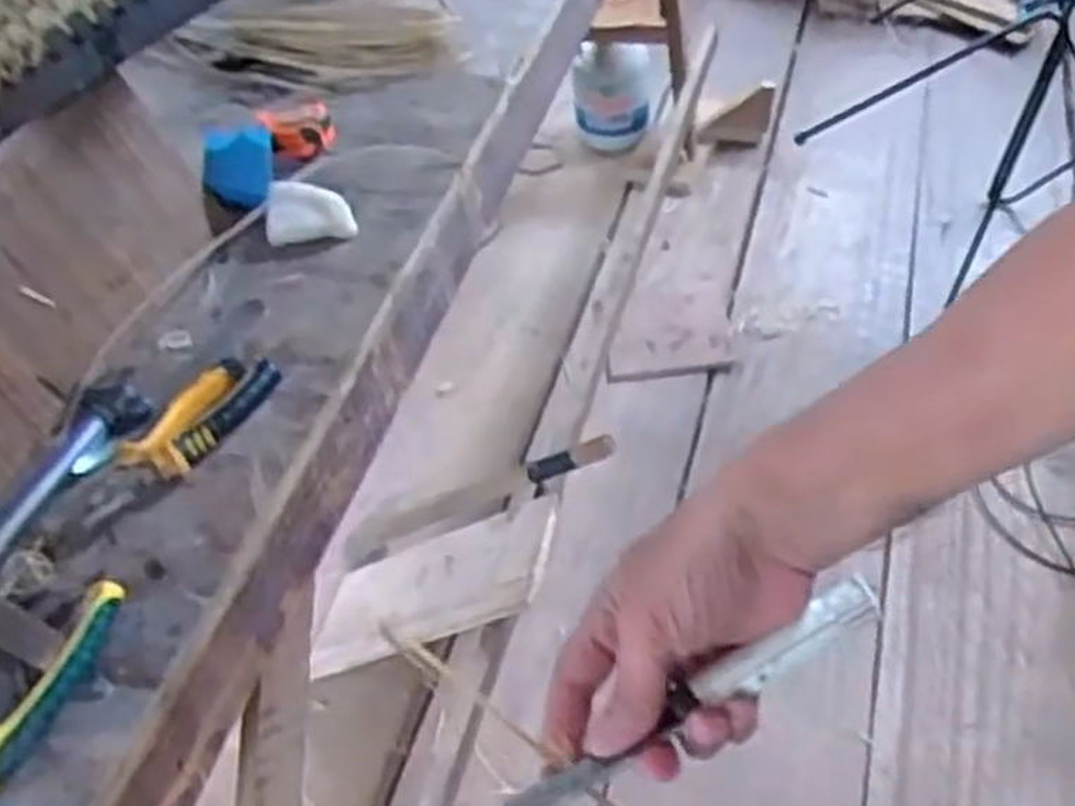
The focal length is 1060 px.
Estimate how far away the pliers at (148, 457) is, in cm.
71.8
